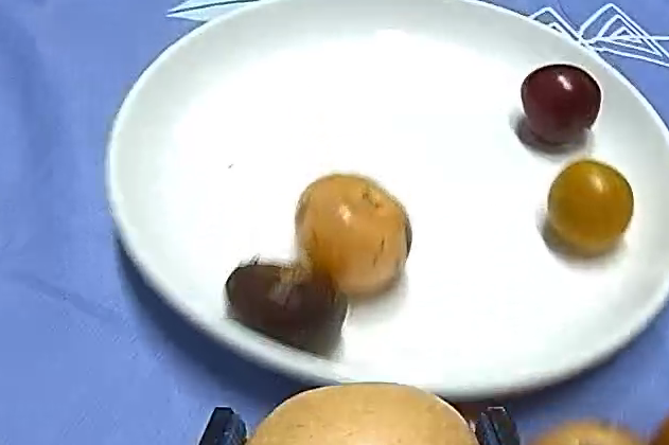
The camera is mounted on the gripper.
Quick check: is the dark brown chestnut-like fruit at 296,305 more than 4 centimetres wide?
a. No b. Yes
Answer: a
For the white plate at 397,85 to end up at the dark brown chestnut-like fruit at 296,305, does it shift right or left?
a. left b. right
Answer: a
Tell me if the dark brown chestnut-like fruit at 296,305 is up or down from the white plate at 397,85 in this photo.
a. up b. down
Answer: b
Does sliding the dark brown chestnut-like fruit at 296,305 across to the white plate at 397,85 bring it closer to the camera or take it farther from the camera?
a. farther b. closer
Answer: a
